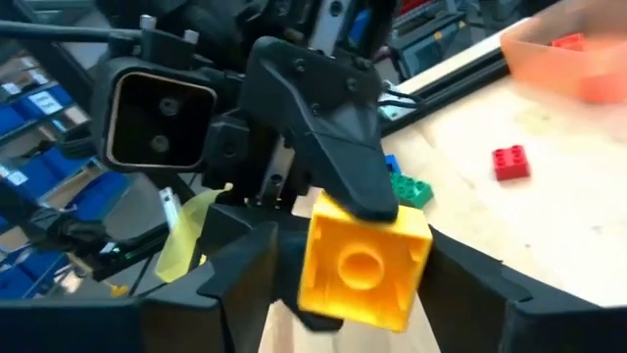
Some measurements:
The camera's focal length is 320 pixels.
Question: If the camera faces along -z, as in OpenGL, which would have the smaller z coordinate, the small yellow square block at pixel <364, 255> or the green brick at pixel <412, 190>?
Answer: The green brick

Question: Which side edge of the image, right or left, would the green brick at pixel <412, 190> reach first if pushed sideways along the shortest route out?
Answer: Right

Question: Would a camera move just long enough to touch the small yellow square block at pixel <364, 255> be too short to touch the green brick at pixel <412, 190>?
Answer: Yes

